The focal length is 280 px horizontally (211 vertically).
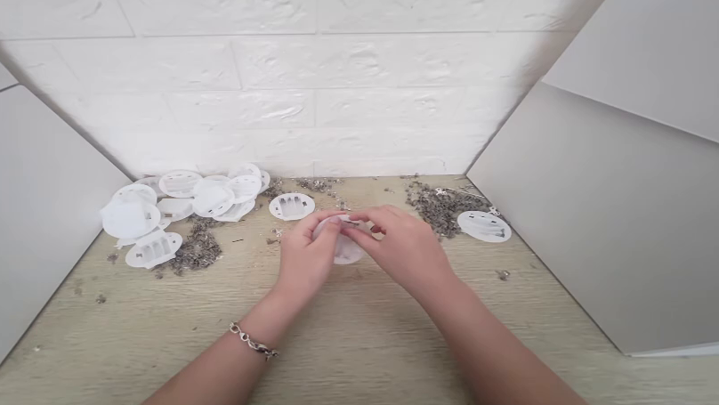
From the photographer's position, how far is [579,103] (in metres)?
0.372

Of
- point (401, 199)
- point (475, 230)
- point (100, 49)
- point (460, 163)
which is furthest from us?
point (460, 163)

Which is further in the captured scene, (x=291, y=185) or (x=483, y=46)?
(x=291, y=185)

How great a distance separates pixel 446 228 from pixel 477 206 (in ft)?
0.285

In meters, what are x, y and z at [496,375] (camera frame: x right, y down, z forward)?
(0.099, 0.171, 0.244)

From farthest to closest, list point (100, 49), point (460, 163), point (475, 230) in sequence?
1. point (460, 163)
2. point (475, 230)
3. point (100, 49)

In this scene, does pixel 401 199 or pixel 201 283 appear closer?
pixel 201 283

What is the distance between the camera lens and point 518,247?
0.428 meters

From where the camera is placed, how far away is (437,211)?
18.23 inches

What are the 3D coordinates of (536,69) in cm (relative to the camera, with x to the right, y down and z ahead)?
(22.0, -22.9, 39.1)

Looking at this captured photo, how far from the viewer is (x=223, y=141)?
0.394 m

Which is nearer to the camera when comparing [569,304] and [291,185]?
[569,304]

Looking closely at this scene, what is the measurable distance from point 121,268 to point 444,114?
521 millimetres

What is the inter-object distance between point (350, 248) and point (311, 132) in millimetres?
236

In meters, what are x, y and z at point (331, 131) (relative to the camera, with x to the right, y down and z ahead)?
(-0.045, -0.144, 0.414)

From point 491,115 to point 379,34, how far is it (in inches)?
9.07

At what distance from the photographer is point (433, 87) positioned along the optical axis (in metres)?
0.381

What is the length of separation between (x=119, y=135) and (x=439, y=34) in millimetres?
464

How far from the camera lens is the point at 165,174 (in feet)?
1.385

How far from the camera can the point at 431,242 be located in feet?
0.869

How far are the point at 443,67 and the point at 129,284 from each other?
20.53 inches

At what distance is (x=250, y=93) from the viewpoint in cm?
33.3

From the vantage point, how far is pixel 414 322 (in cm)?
32.4
